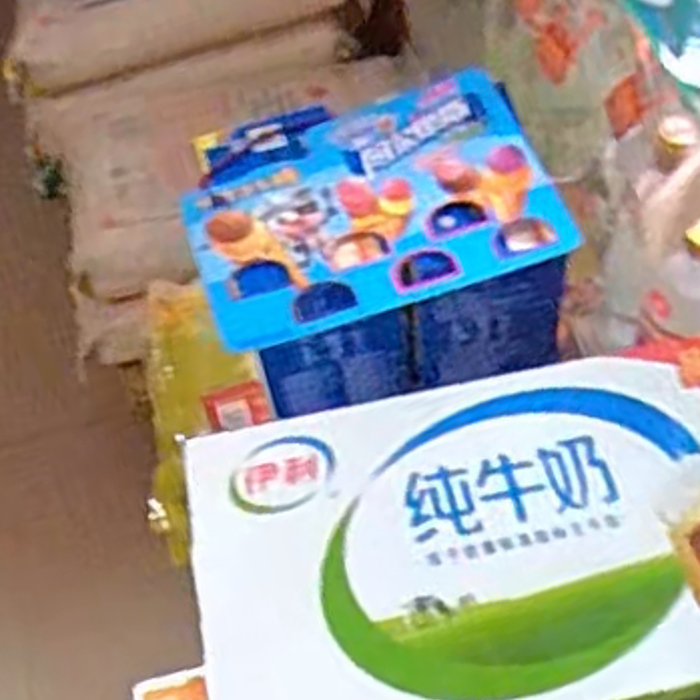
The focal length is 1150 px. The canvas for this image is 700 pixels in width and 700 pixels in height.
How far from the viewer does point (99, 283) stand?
4.190 feet

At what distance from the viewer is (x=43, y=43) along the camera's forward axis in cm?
137.3

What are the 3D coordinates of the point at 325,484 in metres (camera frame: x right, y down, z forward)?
(-0.013, 0.073, 0.641)

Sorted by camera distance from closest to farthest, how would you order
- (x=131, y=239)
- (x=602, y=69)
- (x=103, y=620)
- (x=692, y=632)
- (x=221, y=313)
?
(x=692, y=632) < (x=221, y=313) < (x=602, y=69) < (x=131, y=239) < (x=103, y=620)

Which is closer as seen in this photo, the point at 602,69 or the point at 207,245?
the point at 207,245

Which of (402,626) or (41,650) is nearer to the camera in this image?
(402,626)

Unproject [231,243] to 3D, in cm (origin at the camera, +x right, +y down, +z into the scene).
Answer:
(-9.9, -9.0, 95.9)

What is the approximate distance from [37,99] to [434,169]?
616mm

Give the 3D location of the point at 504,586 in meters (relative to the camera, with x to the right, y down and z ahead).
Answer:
(0.081, 0.122, 0.609)

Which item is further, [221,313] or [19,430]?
[19,430]

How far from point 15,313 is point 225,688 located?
43.07 inches

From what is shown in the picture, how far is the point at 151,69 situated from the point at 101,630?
73.4 centimetres

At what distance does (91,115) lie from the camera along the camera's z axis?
4.573ft

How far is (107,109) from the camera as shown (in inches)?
54.94

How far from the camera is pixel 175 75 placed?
4.587 feet

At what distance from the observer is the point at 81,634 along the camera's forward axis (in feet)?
5.126

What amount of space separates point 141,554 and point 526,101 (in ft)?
2.612

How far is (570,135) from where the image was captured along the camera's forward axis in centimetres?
115.2

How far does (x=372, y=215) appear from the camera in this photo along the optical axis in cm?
96.0

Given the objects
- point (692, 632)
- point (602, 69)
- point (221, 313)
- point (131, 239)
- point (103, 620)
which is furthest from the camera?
point (103, 620)

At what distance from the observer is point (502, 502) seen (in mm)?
634

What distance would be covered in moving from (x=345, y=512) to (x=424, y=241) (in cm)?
35.9

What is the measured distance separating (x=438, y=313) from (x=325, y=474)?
1.136 feet
